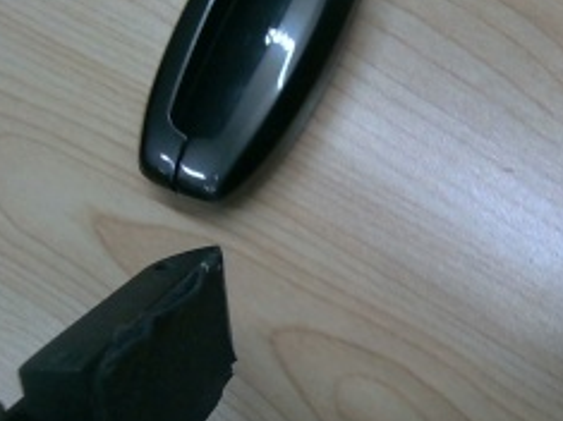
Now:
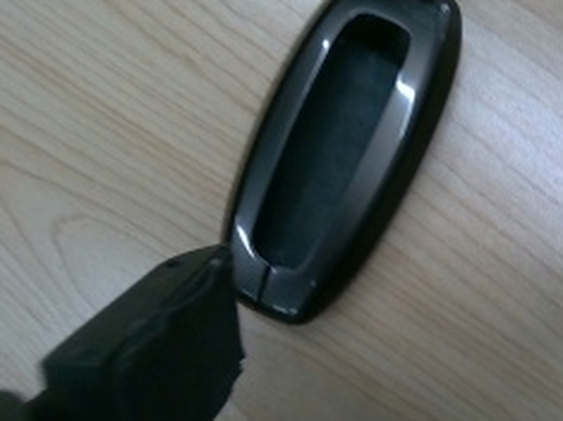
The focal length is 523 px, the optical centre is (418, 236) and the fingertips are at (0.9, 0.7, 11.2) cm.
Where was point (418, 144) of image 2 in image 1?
[327, 38]
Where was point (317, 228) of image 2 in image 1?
[231, 104]
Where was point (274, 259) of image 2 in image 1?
[191, 132]
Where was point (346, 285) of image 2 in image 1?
[266, 171]
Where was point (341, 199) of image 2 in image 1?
[251, 81]
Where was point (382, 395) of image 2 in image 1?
[308, 282]
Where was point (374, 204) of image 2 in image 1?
[287, 90]
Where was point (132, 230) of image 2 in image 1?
[57, 143]
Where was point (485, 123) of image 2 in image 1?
[397, 21]
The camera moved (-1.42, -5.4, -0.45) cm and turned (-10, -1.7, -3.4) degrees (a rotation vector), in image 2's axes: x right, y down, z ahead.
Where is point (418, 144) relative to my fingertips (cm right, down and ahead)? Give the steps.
In image 1: (327, 38)
Lens distortion: small
Corrected for the turn = (327, 38) rotated by (10, 1.7, 3.4) degrees = (351, -79)
Disparity in y = -79 - 144 = -223 px
Pixels from centre = -79 - 236 = -315 px
Depth = (focal length * move down - pixels from centre * move ahead) / disparity = (523 * (-5.4) - (-315) * (-0.45)) / (-223) = (-2824.2 - 141.75) / (-223) = -2965.95 / (-223) = 13.3 cm
Right of the camera = (x - centre x) * depth / focal length = (418 - 418) * 13.3 / 523 = 0.0 cm
Down from the camera = (y - centre y) * depth / focal length = (144 - 236) * 13.3 / 523 = -2.3 cm
Offset = (right, down, depth) - fingertips = (0.0, -2.3, 13.3) - (0.9, 0.7, 11.2) = (-0.9, -3.0, 2.1) cm
If I closed now, would that point be between the fingertips? no
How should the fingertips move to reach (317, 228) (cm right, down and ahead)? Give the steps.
In image 1: (231, 104)
Lens distortion: small
Corrected for the turn = (231, 104) rotated by (10, 1.7, 3.4) degrees = (248, -8)
Disparity in y = -8 - 228 = -236 px
Pixels from centre = -8 - 236 = -244 px
Depth = (focal length * move down - pixels from centre * move ahead) / disparity = (523 * (-5.4) - (-244) * (-0.45)) / (-236) = (-2824.2 - 109.8) / (-236) = -2934 / (-236) = 12.4 cm
Right of the camera = (x - centre x) * depth / focal length = (317 - 418) * 12.4 / 523 = -2.4 cm
Down from the camera = (y - centre y) * depth / focal length = (228 - 236) * 12.4 / 523 = -0.2 cm
Offset = (right, down, depth) - fingertips = (-2.4, -0.2, 12.4) - (0.9, 0.7, 11.2) = (-3.3, -0.9, 1.2) cm
If I closed now, would that point be between the fingertips? maybe
